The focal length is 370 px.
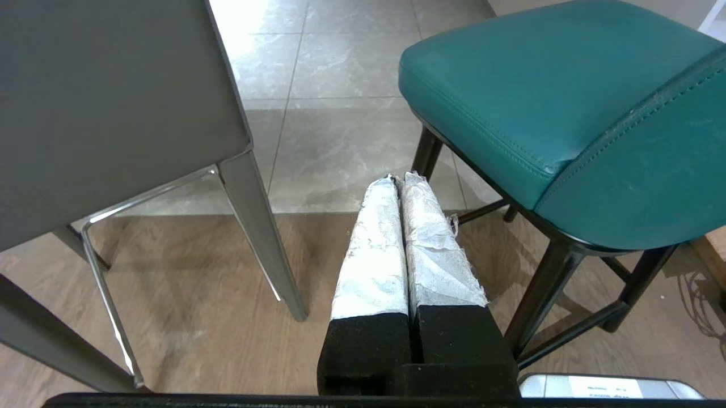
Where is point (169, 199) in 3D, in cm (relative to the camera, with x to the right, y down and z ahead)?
(-60.7, -2.7, 115.6)

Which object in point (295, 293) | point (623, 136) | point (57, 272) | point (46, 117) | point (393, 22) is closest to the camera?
point (623, 136)

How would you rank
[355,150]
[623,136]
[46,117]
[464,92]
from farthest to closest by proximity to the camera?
[355,150] > [464,92] > [46,117] > [623,136]

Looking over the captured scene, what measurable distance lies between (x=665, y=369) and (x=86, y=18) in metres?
1.169

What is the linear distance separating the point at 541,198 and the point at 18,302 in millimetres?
636

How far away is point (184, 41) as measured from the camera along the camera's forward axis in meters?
0.362

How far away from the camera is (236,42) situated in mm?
1825

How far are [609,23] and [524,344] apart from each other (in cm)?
49.2

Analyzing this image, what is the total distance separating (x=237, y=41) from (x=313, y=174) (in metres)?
1.045

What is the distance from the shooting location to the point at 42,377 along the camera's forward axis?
827 mm

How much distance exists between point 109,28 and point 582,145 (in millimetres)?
445

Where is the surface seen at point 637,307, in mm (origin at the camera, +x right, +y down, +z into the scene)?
(683, 249, 915)

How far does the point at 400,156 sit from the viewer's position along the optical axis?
1.281m

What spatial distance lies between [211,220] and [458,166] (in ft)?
2.638

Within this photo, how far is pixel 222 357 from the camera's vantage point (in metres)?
0.853

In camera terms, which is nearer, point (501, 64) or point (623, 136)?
point (623, 136)

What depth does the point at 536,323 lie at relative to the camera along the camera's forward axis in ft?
1.769

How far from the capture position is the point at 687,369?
824 millimetres

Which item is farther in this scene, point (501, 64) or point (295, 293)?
point (295, 293)

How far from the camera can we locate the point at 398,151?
4.262 ft

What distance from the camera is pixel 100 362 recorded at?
0.603 m

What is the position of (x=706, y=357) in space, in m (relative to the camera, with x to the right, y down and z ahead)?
(0.785, 0.342, 0.840)

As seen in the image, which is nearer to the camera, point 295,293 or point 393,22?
point 295,293
